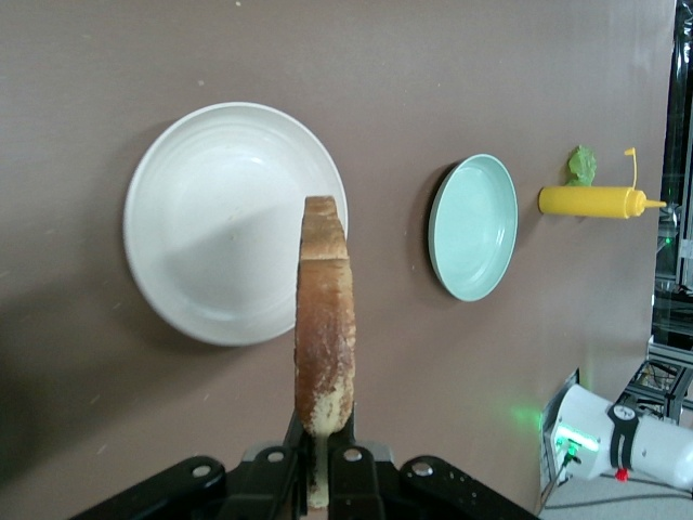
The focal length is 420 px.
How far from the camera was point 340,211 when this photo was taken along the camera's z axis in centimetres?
43.4

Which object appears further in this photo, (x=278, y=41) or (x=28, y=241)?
(x=278, y=41)

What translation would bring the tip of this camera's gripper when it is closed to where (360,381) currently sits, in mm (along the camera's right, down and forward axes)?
(22, 79, 341)

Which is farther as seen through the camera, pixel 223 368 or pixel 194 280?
pixel 223 368

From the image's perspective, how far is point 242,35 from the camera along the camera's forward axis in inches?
13.93

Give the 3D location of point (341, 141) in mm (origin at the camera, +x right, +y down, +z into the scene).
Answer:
(-9, -129, 439)

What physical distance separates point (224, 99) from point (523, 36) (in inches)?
20.73

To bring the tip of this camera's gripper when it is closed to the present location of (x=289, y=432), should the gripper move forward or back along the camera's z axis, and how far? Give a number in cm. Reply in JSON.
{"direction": "back", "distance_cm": 2.9}

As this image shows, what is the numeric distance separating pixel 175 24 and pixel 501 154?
19.59 inches

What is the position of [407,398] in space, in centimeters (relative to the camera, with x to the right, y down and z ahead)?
(7.9, 18.2, 57.2)

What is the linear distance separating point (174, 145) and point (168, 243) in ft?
0.245

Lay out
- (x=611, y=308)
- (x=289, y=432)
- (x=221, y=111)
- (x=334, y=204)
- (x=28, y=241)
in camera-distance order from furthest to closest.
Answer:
(x=611, y=308)
(x=221, y=111)
(x=28, y=241)
(x=334, y=204)
(x=289, y=432)

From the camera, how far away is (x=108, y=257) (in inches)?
12.21

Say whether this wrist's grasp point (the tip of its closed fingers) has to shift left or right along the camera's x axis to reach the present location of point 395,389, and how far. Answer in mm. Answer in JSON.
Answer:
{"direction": "right", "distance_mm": 71}

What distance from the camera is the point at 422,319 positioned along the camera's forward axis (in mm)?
572

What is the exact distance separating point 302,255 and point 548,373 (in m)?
0.896

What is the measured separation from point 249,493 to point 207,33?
0.350m

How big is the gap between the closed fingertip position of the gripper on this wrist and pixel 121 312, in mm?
229

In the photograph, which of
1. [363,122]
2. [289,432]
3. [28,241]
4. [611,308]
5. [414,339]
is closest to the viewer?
[289,432]

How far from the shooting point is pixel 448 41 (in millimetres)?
533

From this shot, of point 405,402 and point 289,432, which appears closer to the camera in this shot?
point 289,432

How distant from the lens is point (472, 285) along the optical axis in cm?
61.5

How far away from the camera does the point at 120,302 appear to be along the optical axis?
12.57 inches

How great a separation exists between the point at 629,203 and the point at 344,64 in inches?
19.45

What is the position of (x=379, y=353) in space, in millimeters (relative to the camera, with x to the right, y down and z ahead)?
(37, 111, 522)

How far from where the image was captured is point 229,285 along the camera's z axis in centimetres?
36.3

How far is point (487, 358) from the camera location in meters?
0.705
